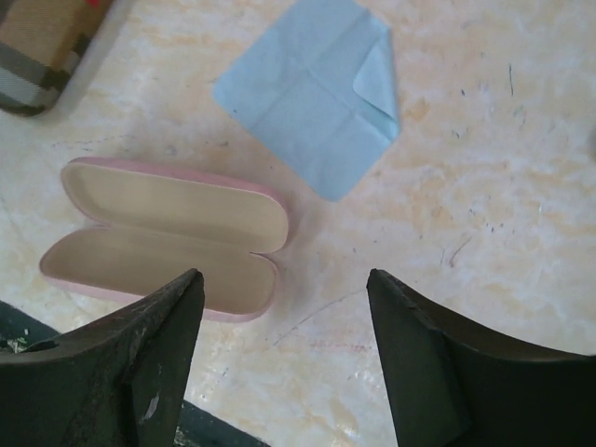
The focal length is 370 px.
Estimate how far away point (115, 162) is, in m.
0.237
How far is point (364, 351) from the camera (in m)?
0.268
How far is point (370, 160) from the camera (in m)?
0.281
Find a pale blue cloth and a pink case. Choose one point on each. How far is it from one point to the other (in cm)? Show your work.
Pale blue cloth: pixel (311, 88), depth ~ 28.8 cm
Pink case: pixel (169, 221), depth ~ 28.2 cm
Difference in the image plane ~ 15.2 cm
Depth difference = 28.8 - 28.2 = 0.6 cm
Straight-line distance = sqrt(difference in the image plane**2 + depth difference**2) = sqrt(15.2**2 + 0.6**2) = 15.2 cm
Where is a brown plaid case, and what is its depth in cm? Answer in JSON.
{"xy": [47, 34], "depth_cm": 26.6}
